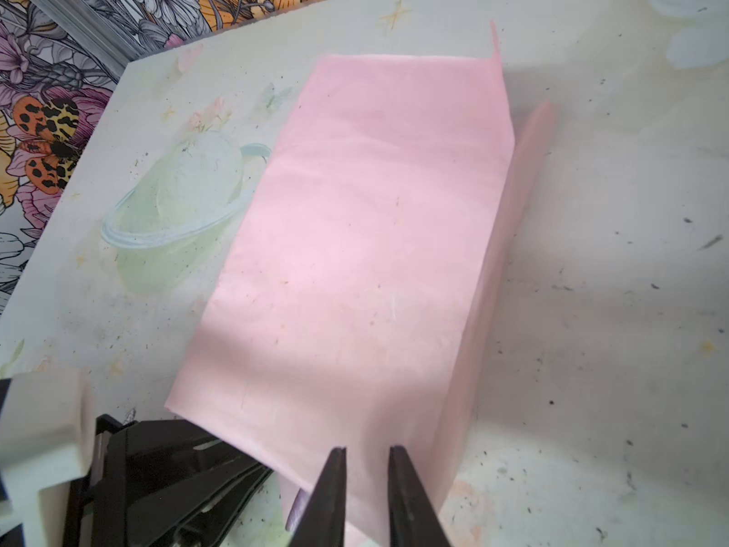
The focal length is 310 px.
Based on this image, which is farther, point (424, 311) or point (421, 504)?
point (424, 311)

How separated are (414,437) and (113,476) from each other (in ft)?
0.53

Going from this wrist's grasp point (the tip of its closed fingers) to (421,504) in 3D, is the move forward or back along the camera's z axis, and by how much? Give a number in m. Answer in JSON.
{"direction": "back", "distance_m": 0.025}

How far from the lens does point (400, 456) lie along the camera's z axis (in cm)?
8.5

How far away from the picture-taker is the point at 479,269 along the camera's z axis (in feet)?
0.39

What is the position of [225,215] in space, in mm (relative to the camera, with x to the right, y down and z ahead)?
(-141, -54, 316)

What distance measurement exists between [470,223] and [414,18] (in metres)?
0.27

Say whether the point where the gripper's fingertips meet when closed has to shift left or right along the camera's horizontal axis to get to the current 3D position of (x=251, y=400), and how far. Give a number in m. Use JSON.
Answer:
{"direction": "left", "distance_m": 0.050}

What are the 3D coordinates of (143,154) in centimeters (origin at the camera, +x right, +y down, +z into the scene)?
(-30.3, -15.2, 43.2)

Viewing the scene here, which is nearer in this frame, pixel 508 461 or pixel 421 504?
pixel 421 504

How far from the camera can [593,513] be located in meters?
0.14

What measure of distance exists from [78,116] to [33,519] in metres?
0.69

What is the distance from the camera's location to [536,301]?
17.6 centimetres

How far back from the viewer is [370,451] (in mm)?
110

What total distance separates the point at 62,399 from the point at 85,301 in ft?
1.13

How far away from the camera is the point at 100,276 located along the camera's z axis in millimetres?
374

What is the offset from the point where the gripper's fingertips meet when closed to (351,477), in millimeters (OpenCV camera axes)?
(-5, 15, 17)

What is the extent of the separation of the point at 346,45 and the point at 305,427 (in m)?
0.35

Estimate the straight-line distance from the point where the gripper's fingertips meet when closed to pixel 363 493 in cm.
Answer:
2.3

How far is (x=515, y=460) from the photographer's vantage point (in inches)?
6.07

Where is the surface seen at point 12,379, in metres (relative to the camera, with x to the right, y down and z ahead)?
(-0.129, 0.036, 0.111)

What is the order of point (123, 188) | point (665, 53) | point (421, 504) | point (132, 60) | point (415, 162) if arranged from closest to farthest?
1. point (421, 504)
2. point (415, 162)
3. point (665, 53)
4. point (123, 188)
5. point (132, 60)

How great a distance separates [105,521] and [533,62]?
0.36 m

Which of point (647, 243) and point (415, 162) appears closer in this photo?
point (415, 162)

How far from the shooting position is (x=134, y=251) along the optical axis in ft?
1.19

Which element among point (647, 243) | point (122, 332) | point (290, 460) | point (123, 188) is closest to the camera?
point (290, 460)

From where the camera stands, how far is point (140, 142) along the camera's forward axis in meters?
0.45
